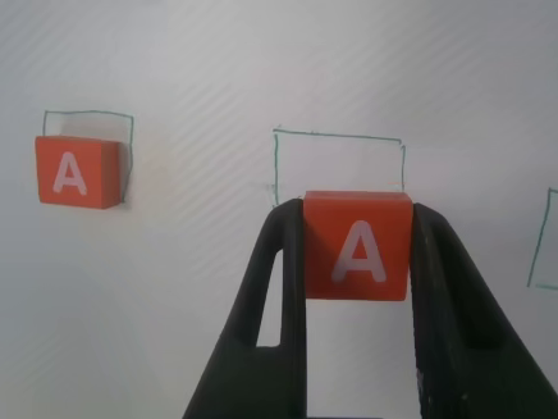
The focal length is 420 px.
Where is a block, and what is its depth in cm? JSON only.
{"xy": [77, 160], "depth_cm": 17.8}
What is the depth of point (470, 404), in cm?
6.6
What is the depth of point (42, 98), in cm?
18.8
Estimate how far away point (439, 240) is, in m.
0.106
